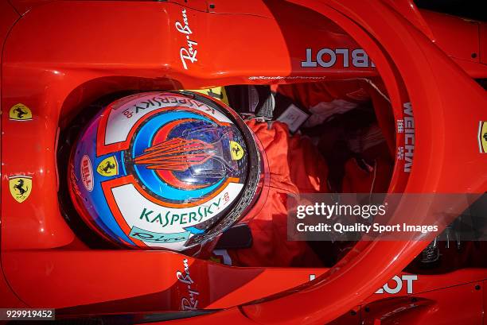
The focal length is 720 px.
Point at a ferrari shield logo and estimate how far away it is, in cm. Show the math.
Pixel: (482, 137)
Edges: (482, 121), (482, 152)
Span in pixels = 152 - 121 = 31 px
Physical span: about 4.9 cm
Distance from the camera = focal length * physical span / span in pixels = 720 * 4.9 / 31 = 113.8 cm
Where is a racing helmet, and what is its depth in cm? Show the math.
Pixel: (165, 171)
Edges: (69, 180), (260, 160)
Span in pixels = sqrt((260 - 69)^2 + (180 - 160)^2) = 192 px
Physical span: about 29.2 cm
Distance from the camera = focal length * physical span / span in pixels = 720 * 29.2 / 192 = 109.5 cm
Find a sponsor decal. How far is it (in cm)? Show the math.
Pixel: (146, 107)
Edges: (107, 123), (220, 112)
Span in pixels = sqrt((220 - 107)^2 + (123 - 112)^2) = 114 px
Physical span: about 17.5 cm
Distance from the camera = focal length * physical span / span in pixels = 720 * 17.5 / 114 = 110.5 cm
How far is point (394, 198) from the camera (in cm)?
109.1
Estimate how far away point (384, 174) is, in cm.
128.0
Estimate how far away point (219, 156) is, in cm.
109.0
